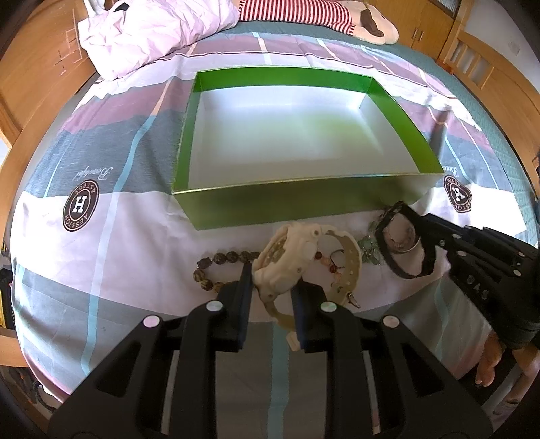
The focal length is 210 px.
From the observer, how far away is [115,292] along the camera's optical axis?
0.166m

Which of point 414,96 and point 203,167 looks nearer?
point 203,167

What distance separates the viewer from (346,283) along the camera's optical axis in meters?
0.122

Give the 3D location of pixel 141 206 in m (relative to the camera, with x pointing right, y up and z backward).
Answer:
(-0.150, 0.010, -0.211)

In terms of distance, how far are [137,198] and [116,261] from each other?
0.263ft

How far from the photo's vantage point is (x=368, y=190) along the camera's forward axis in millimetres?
179

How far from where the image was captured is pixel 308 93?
11.17 inches

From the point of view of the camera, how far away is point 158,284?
0.580ft

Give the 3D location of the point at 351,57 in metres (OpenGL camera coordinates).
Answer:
(0.249, 0.480, -0.459)

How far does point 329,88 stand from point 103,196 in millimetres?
371

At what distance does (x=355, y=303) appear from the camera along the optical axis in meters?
0.180

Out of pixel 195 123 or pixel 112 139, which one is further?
pixel 112 139

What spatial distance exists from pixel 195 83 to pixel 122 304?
271 mm

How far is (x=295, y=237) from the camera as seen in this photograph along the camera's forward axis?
99 mm

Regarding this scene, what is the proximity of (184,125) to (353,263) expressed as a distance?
18.3 cm

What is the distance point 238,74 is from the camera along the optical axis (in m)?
0.240

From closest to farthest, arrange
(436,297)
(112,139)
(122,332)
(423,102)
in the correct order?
(122,332)
(436,297)
(112,139)
(423,102)

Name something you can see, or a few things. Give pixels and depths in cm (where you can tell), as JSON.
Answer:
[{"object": "dark bead bracelet", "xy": [219, 261]}, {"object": "green box", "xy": [287, 206], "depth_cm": 18.4}, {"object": "cream watch", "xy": [287, 260], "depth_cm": 9.6}, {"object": "bed", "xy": [111, 236], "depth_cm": 19.2}]
